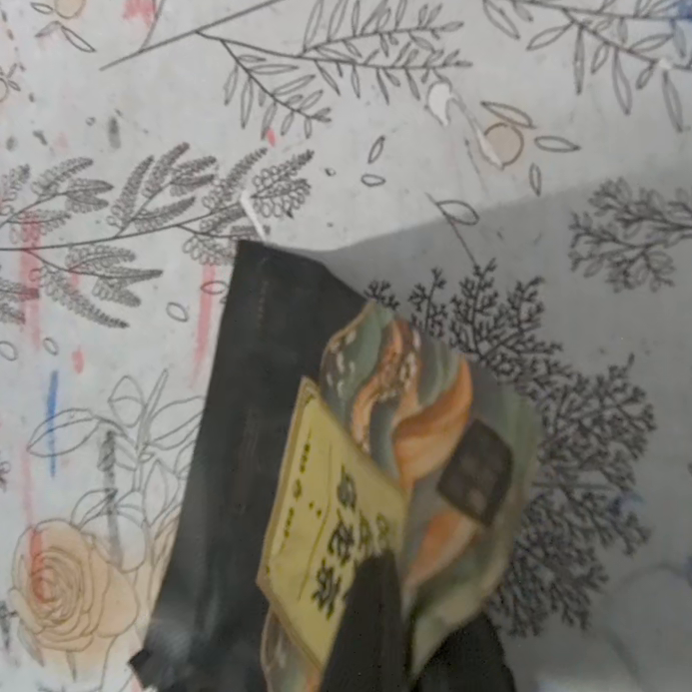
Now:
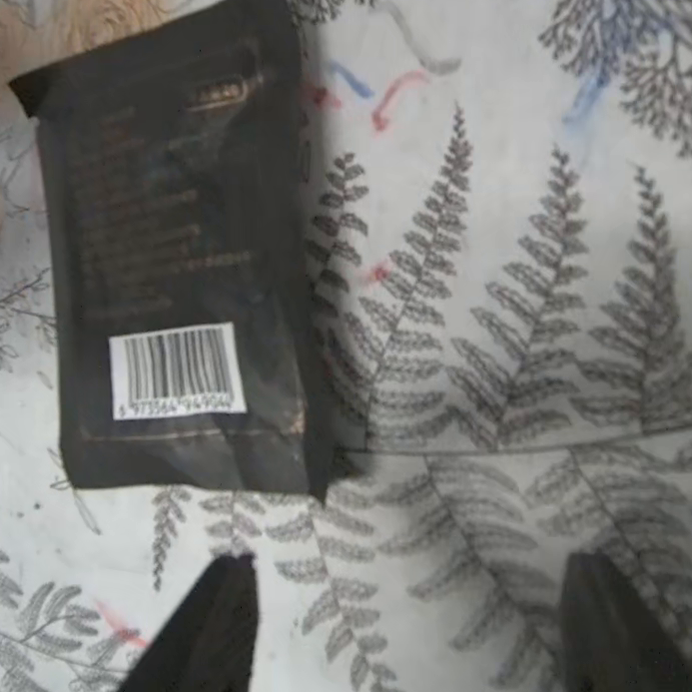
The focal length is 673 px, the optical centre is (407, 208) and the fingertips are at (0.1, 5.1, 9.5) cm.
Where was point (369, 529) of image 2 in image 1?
out of view
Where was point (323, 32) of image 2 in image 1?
[524, 648]
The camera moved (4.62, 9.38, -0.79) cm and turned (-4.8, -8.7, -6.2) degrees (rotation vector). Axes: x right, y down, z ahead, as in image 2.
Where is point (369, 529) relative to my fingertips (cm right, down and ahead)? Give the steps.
Match in image 1: out of view, so can't triangulate
Depth ≈ 11.7 cm
Right of the camera ≈ -0.7 cm
Down from the camera ≈ 5.2 cm
From the fingertips = (right, down, depth) − fingertips = (-0.7, 5.2, 11.7) − (0.1, 5.1, 9.5) = (-0.8, 0.1, 2.2) cm
Would the fingertips close on that exact spot? no
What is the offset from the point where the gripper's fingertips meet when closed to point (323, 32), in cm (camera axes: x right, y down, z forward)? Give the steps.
Match in image 1: (524, 648)
Lens distortion: small
Corrected for the turn = (524, 648) rotated by (4.8, 8.7, 6.2) degrees = (579, 599)
Shift in y = 599 − 32 = 567 px
Pixels from centre = 599 − 208 = 391 px
Depth = (focal length × move down − pixels from centre × move ahead) / shift = (673 × 9.38 − 391 × (-0.79)) / 567 = (6312.74 − (-308.89)) / 567 = 6621.63 / 567 = 11.7 cm
Right of the camera ≈ -1.5 cm
Down from the camera ≈ -2.9 cm
From the fingertips = (right, down, depth) − fingertips = (-1.5, -2.9, 11.7) − (0.1, 5.1, 9.5) = (-1.6, -8.0, 2.2) cm
Would the fingertips close on that exact spot? no
